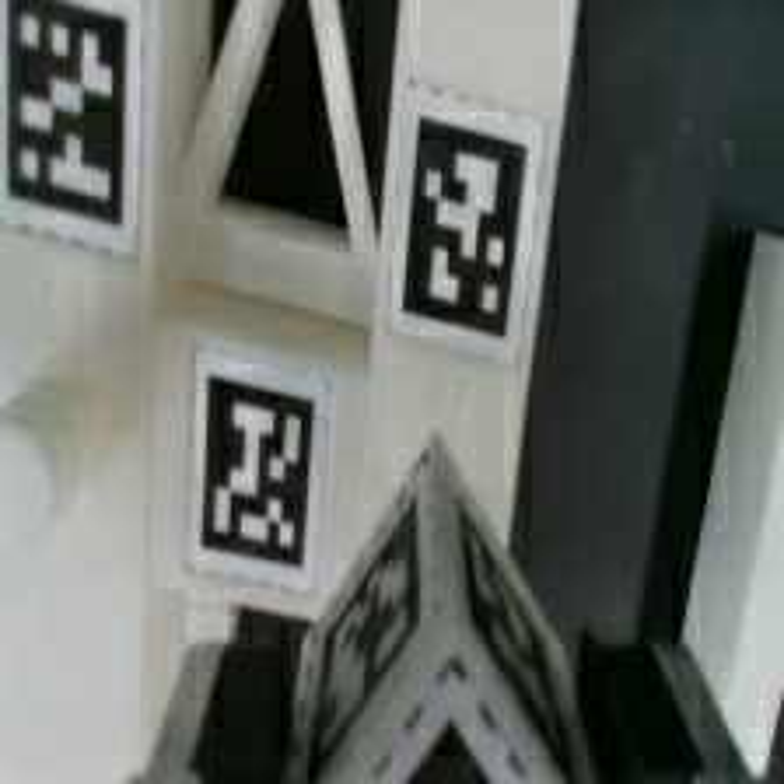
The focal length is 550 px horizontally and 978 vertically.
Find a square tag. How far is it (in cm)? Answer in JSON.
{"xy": [260, 432], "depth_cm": 10.5}
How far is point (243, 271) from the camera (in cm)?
10.8
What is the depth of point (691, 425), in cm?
21.4
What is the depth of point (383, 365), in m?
0.103
